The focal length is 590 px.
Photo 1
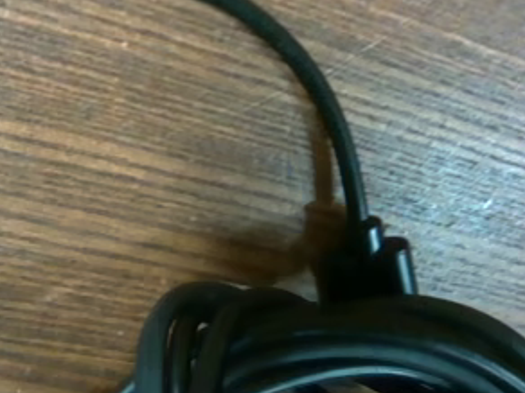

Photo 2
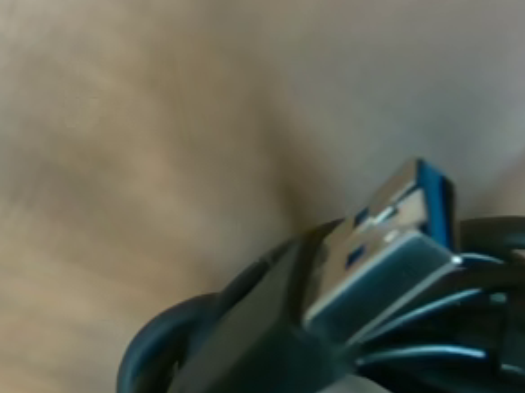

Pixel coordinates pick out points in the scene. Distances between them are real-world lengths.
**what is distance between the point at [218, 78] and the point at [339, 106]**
26mm

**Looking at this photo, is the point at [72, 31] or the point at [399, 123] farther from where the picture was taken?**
the point at [399, 123]

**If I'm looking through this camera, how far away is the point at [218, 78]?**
114mm

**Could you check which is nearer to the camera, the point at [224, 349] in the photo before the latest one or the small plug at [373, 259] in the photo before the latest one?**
the point at [224, 349] in the photo before the latest one

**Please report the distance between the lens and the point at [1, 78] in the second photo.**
102mm

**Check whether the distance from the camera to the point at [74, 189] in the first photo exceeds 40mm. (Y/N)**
Y

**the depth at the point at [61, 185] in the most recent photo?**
112mm

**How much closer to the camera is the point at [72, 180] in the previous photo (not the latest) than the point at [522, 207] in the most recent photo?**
52mm

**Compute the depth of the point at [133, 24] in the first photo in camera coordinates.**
91mm

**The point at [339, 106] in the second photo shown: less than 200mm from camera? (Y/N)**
Y

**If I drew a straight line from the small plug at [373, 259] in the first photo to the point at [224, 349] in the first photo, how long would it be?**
37mm

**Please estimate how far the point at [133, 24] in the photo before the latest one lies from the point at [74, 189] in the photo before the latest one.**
28mm

